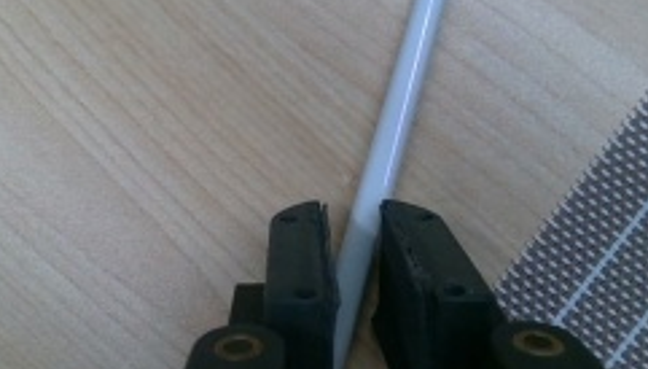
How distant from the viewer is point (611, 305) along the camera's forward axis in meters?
0.110

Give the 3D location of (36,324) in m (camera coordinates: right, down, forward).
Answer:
(-0.055, 0.027, 0.108)

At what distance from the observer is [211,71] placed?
0.113 meters

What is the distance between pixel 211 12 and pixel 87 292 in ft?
0.193

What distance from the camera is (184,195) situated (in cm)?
11.1

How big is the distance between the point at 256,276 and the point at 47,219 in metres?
0.042

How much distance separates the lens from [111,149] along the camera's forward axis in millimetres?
111

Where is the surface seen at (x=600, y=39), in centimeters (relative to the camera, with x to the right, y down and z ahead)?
(5.3, -2.8, 11.5)

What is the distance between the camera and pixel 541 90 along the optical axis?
0.114 m

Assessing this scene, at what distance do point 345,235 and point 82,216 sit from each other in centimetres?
5.2

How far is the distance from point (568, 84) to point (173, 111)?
0.076 metres

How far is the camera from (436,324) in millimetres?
72

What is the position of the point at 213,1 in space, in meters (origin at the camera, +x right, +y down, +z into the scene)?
(-0.021, -0.035, 0.114)

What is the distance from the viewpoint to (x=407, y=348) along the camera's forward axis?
0.080 metres

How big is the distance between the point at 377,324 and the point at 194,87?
0.056m

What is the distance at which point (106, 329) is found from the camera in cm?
10.8

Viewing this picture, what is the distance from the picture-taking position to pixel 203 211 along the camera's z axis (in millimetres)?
111

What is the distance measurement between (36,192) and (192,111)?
0.111 ft
